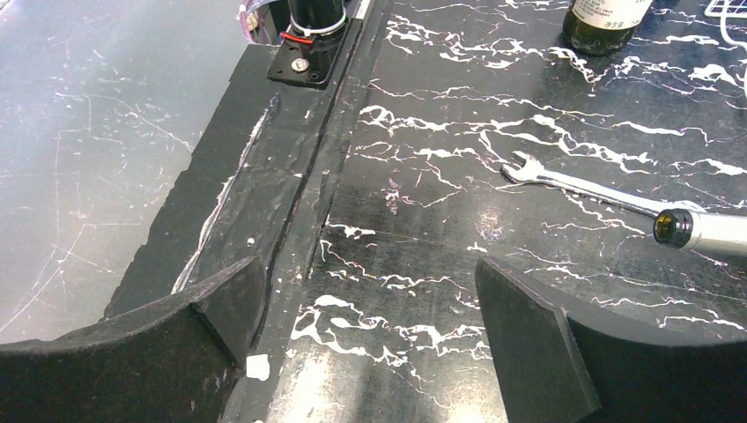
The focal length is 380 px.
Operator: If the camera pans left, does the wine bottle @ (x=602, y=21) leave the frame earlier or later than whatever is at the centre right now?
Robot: Earlier
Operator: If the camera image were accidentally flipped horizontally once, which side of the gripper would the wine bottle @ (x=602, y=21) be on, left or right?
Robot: Left
